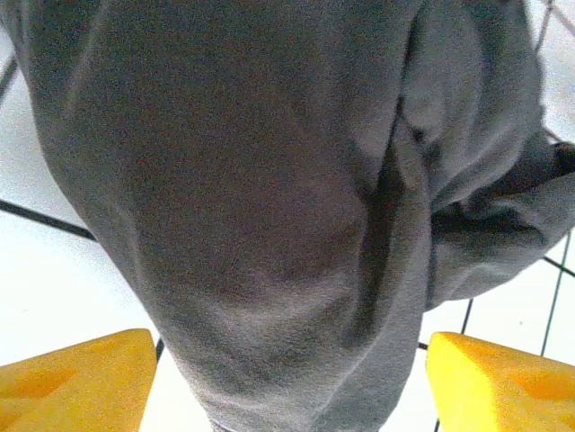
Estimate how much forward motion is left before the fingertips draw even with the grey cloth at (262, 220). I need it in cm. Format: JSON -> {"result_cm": 5.6}
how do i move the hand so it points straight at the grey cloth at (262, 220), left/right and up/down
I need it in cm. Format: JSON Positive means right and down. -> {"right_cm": -1.1, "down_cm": -0.9}
